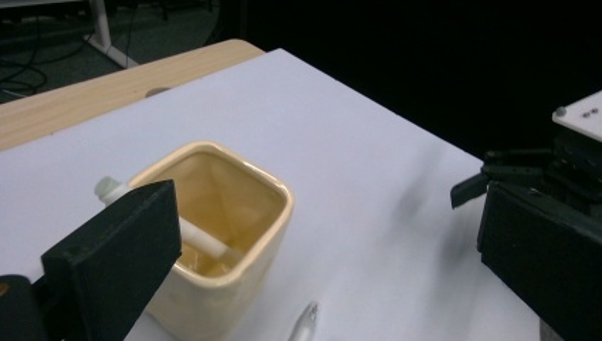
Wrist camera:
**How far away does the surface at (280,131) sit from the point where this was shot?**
41.0 centimeters

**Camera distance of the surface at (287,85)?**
49.3 centimeters

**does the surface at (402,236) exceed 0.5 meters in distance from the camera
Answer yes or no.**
no

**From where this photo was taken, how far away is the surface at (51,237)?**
24.2 centimeters

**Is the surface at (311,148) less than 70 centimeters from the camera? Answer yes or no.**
yes

